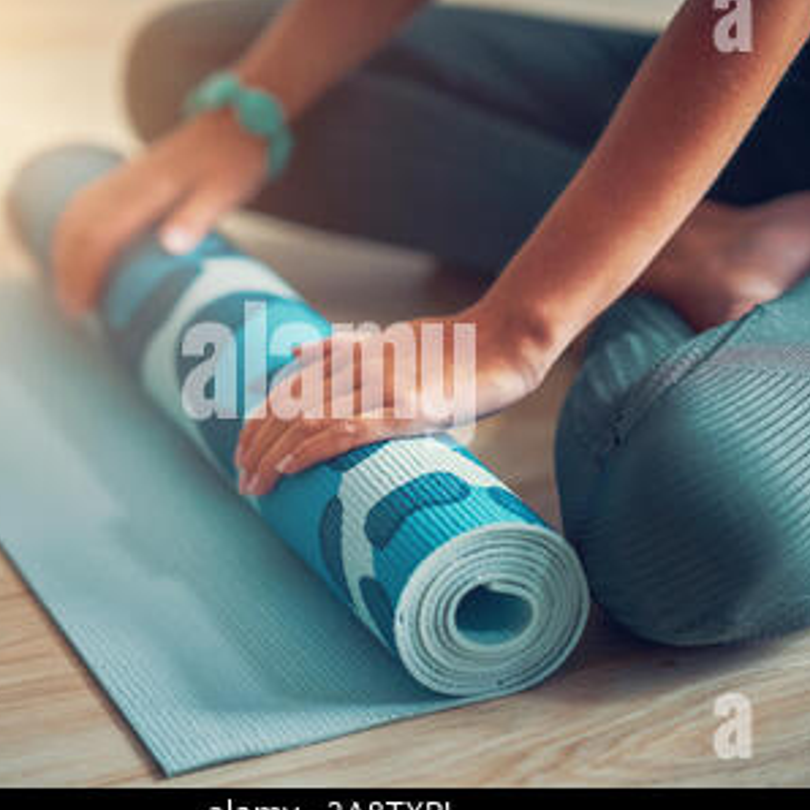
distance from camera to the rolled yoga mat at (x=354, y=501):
1.44 meters.
